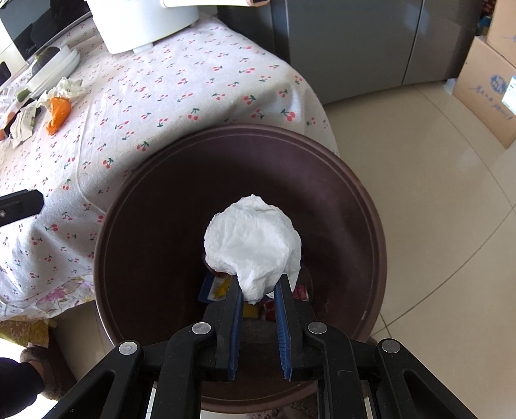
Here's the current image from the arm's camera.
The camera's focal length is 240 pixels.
Question: The crumpled white tissue: how wide?
Answer: 60 millimeters

Question: Is the brown bin or the crumpled white tissue the nearer one?
Answer: the crumpled white tissue

